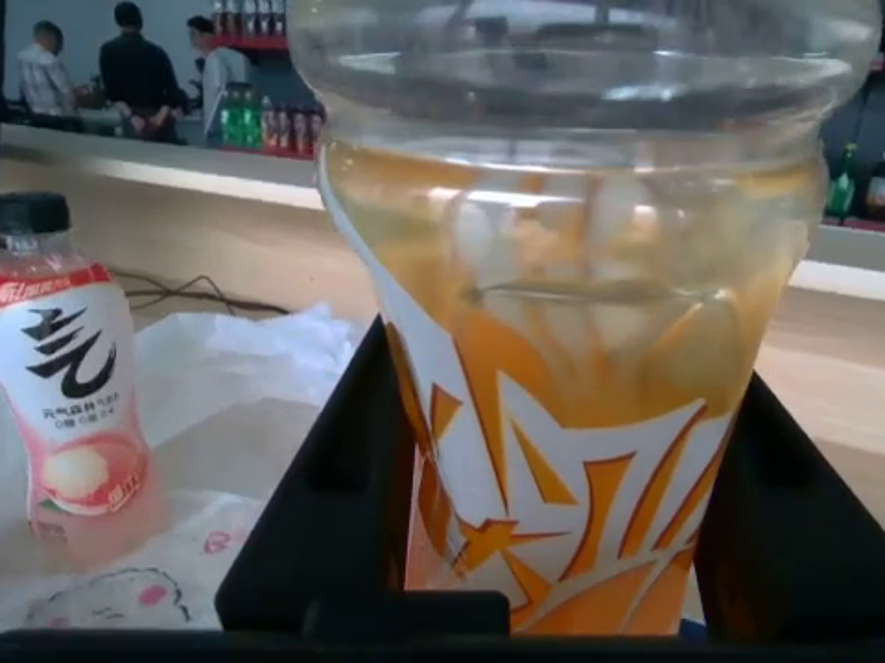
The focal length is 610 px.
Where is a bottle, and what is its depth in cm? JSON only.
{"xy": [52, 321], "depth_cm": 30.0}
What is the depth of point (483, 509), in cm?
8.3
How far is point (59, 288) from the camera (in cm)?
30.3
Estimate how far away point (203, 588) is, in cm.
34.6
